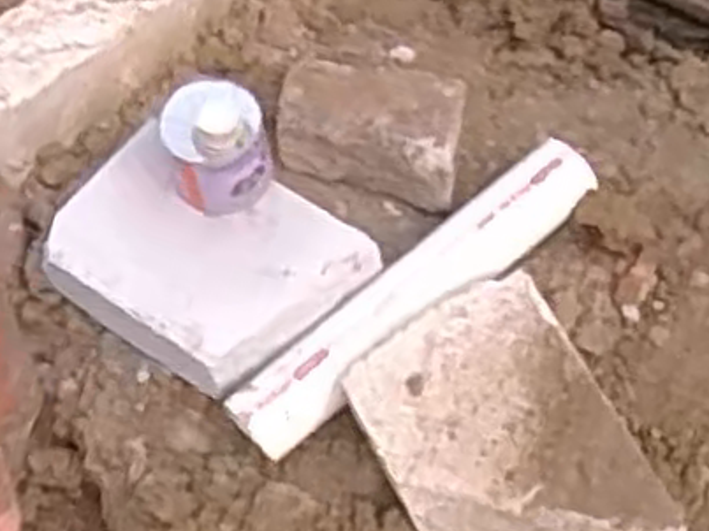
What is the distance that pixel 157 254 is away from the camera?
3.676 feet

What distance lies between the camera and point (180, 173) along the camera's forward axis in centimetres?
113.0

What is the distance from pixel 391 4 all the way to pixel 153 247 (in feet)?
1.680

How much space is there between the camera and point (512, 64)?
4.590ft

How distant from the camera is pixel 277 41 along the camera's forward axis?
141.3cm

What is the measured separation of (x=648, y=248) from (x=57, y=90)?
25.33 inches

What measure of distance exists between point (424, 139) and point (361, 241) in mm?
135

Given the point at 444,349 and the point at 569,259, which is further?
the point at 569,259

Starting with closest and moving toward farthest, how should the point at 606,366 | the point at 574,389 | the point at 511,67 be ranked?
the point at 574,389 → the point at 606,366 → the point at 511,67

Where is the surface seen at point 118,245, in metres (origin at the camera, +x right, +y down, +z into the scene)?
(-0.223, -0.019, 1.122)

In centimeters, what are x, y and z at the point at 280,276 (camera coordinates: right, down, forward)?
(-6.9, 1.1, 111.0)

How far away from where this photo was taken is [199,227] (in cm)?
113.2

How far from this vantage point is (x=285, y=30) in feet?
4.661

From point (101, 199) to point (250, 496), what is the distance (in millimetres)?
314

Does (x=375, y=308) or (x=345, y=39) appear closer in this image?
(x=375, y=308)

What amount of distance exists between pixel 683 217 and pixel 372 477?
406mm

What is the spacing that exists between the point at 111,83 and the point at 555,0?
526 mm

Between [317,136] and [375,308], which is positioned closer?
[375,308]

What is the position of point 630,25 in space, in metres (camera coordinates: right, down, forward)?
(0.315, -0.274, 1.369)

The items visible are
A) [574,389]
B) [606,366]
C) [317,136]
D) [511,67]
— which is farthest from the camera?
[511,67]

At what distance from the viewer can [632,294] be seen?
1.149 meters

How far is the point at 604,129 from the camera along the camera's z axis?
1.313 metres

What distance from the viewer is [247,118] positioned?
42.80 inches
